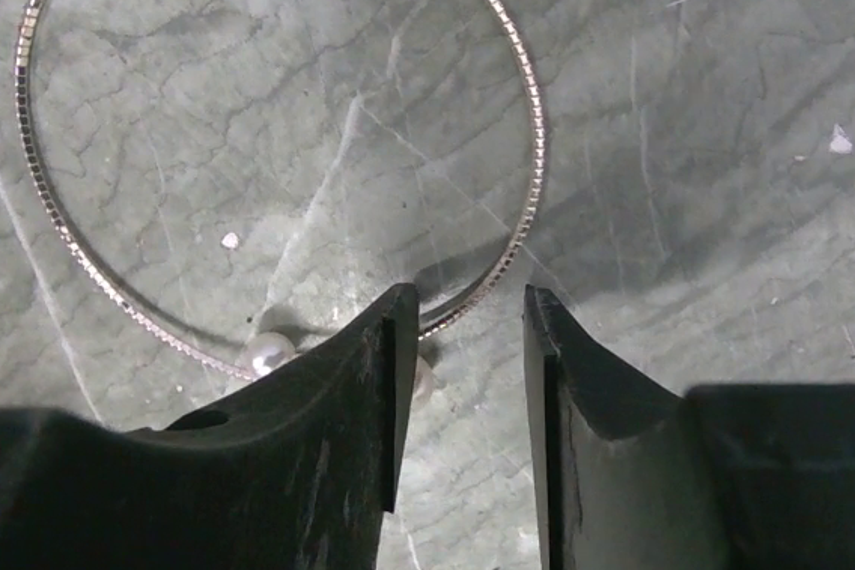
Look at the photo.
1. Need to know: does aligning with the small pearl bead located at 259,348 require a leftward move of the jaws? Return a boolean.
True
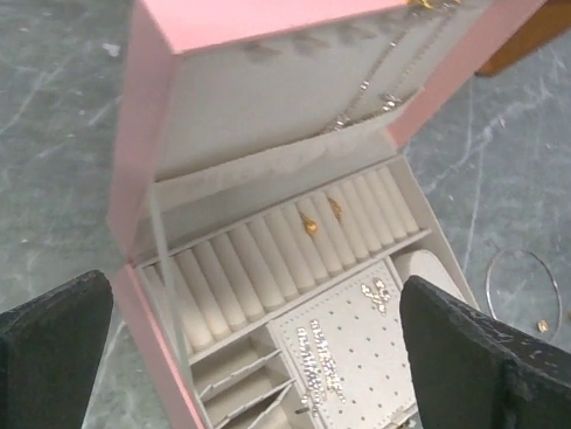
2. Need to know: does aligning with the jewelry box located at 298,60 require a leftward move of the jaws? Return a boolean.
False
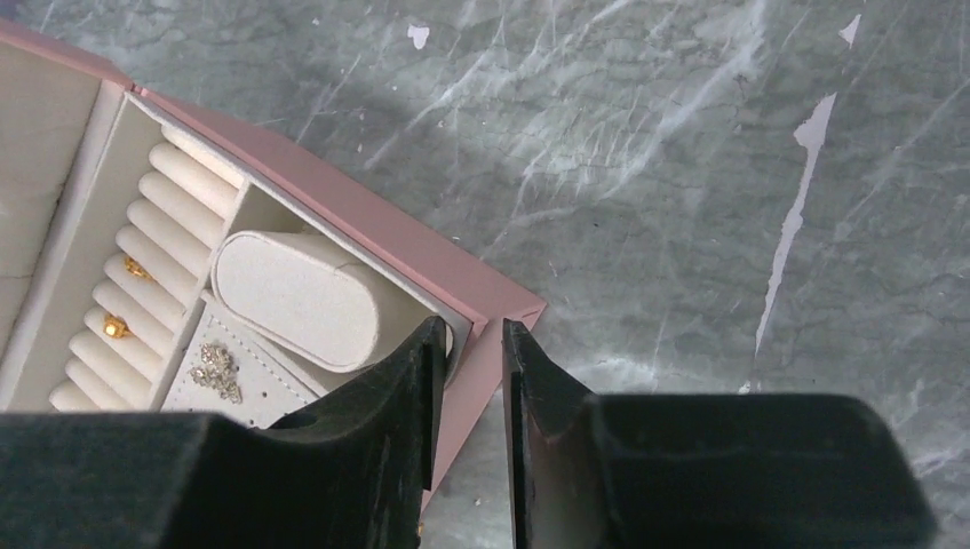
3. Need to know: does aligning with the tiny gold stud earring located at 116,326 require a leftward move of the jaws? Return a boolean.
True
